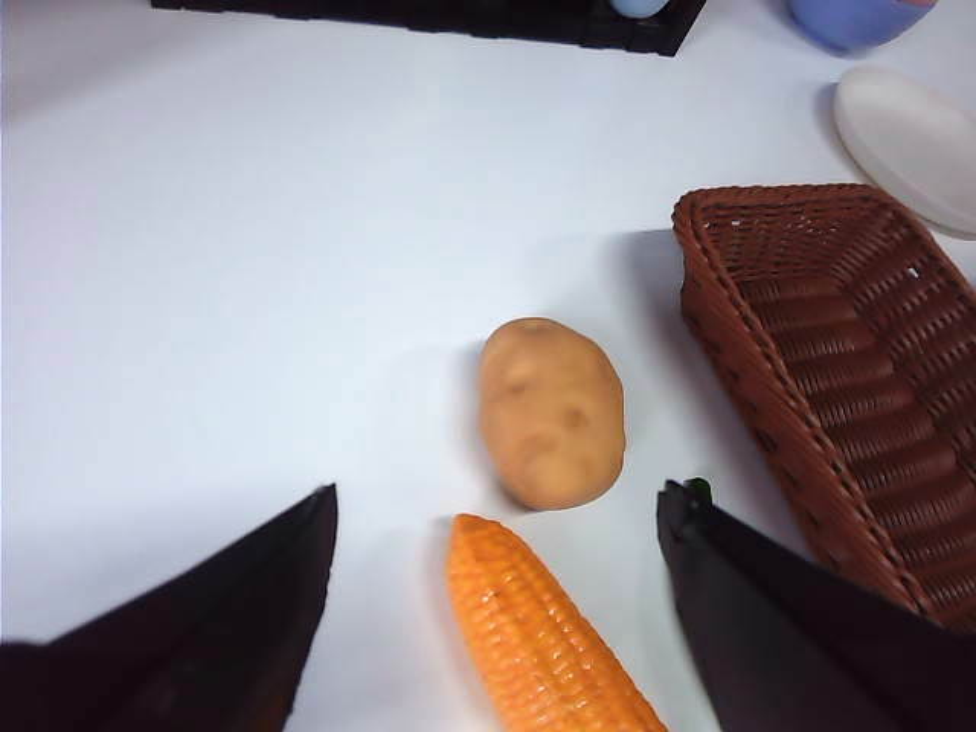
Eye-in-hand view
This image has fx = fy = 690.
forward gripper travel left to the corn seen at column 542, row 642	2.9 inches
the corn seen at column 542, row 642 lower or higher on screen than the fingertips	lower
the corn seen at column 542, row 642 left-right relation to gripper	right
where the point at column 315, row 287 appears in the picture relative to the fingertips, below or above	above
